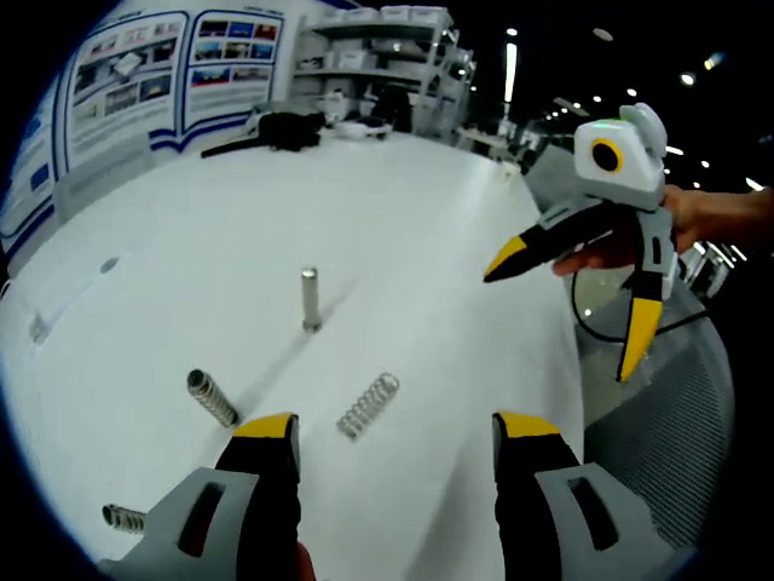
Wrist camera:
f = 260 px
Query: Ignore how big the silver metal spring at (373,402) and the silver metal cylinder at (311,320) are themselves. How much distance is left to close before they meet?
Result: ~6.3 centimeters
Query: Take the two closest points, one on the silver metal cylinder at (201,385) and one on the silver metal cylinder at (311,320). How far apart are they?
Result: ~8.8 centimeters
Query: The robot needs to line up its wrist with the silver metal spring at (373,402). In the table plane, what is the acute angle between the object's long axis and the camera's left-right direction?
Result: ~56 deg
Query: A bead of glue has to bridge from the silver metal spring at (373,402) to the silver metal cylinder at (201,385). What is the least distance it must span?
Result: ~6.7 centimeters
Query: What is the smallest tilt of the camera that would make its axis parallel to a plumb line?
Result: ~49 deg
